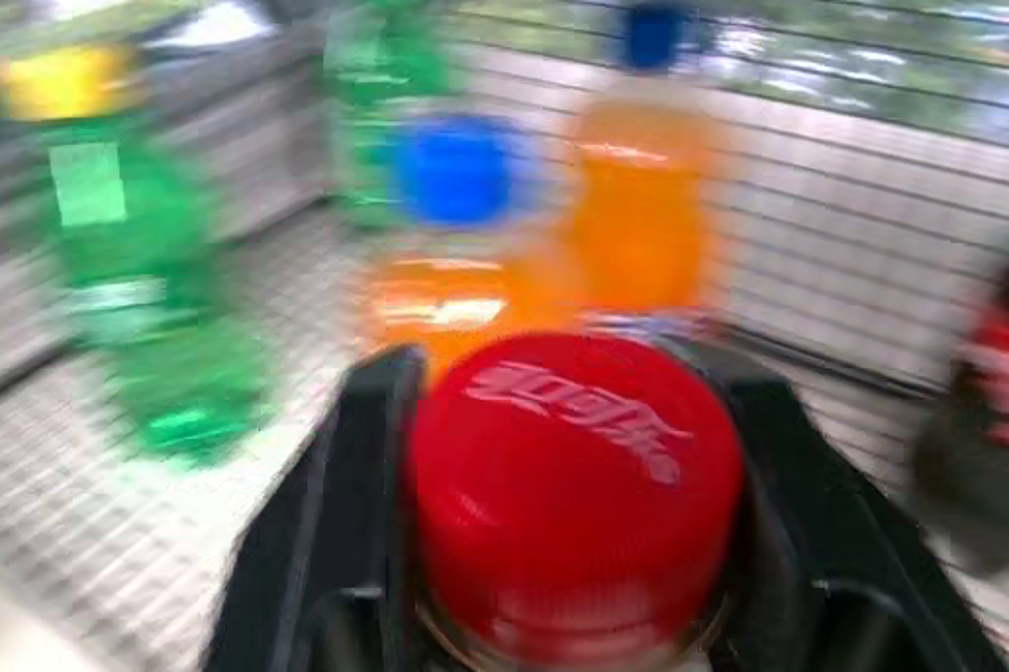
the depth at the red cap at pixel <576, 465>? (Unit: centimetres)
6.5 cm

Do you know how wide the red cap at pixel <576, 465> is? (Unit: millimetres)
27 mm

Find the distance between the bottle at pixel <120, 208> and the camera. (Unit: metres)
0.248 m

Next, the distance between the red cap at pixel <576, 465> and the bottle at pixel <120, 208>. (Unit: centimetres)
22.1 cm

